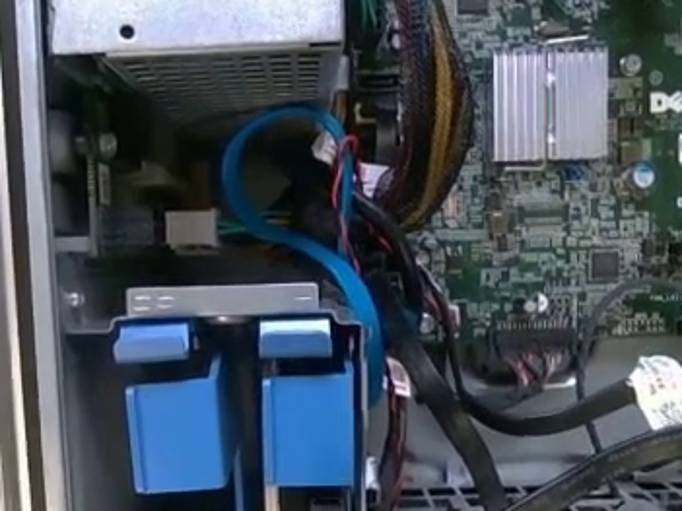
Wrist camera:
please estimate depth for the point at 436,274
About 31.1 cm.
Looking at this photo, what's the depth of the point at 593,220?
About 31.5 cm.
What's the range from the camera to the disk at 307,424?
About 17.4 cm.
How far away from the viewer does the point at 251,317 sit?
About 18.0 cm.
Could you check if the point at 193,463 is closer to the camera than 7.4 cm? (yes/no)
No.
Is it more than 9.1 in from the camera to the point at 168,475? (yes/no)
No.
